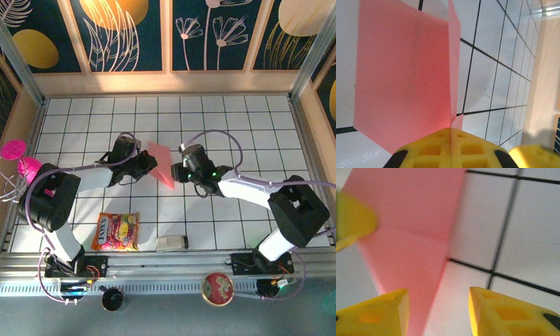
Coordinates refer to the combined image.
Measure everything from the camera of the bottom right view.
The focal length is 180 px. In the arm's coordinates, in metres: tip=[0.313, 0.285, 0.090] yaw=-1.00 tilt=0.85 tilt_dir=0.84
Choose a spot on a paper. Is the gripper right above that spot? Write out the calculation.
Paper: at (412, 208)
Going straight down, the gripper lands at: (461, 296)
Gap right in the picture ≈ -0.036 m
Gap up in the picture ≈ 0.080 m
Picture right, in the arm's axes = (cos(yaw), sin(yaw)) = (cos(-1.00), sin(-1.00)) = (0.540, -0.841)
Picture up, in the arm's axes = (-sin(yaw), cos(yaw)) = (0.841, 0.540)
Move = gap right × picture right + gap up × picture up = -0.036 × (0.540, -0.841) + 0.080 × (0.841, 0.540) = (0.048, 0.073) m
Goal = tip + move = (0.313, 0.285) + (0.048, 0.073) = (0.361, 0.358) m
Length of the move = √(0.048² + 0.073²) = 0.087 m
Lined up (within 0.02 m)? 0.087 ≥ 0.02, so no
